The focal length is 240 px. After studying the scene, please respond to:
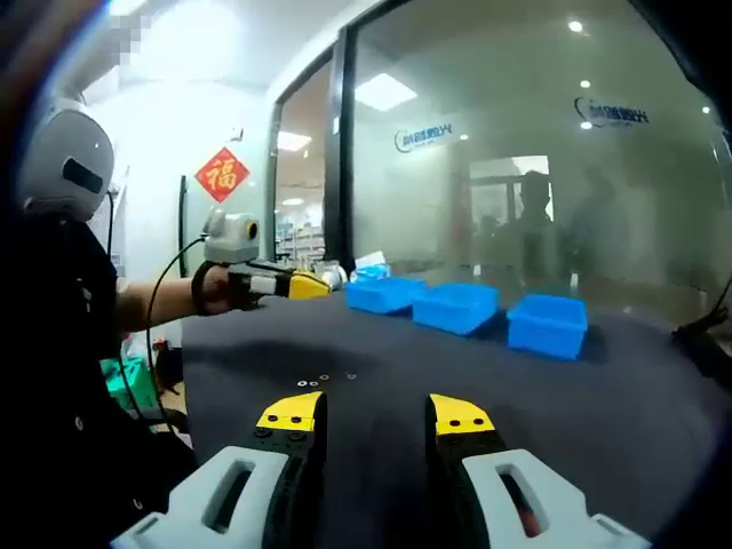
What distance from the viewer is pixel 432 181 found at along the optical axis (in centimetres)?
72.6

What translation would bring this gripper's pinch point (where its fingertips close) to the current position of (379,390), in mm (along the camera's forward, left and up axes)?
(100, 9, -55)

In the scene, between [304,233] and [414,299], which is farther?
[304,233]

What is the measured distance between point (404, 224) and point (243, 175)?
144.7 centimetres

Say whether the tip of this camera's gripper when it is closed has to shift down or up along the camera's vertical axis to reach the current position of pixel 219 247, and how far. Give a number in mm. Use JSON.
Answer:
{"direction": "up", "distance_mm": 98}

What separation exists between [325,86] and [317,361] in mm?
1689

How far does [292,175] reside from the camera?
1562mm

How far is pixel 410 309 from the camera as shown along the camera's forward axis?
1.743 ft

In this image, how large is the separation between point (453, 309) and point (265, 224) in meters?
1.730

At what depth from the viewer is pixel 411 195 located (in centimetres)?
79.7

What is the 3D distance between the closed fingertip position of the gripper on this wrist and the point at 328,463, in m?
0.083

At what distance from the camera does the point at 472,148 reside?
603mm

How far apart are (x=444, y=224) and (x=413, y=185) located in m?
0.184

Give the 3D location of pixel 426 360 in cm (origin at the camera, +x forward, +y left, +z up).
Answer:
(29.0, -6.1, -10.0)

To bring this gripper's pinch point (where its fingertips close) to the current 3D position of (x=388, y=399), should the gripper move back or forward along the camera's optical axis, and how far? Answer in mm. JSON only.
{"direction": "forward", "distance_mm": 84}

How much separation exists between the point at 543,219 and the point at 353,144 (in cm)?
84.5

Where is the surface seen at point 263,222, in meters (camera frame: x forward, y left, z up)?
(1.690, 0.880, 0.460)

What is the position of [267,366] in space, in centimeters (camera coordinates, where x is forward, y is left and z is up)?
(26.8, 13.8, -10.6)

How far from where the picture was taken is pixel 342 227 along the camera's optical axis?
3.367 ft

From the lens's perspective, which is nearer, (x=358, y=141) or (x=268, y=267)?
(x=268, y=267)

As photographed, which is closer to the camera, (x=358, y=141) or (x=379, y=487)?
(x=379, y=487)

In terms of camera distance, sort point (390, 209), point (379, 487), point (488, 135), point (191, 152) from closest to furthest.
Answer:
point (379, 487) → point (488, 135) → point (390, 209) → point (191, 152)

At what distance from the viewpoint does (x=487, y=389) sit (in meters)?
0.212

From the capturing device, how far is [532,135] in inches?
18.38

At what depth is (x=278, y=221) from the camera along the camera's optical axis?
5.807 feet

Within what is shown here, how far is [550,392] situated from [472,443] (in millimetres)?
195

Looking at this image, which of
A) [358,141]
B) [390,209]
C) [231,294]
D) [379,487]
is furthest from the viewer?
[358,141]
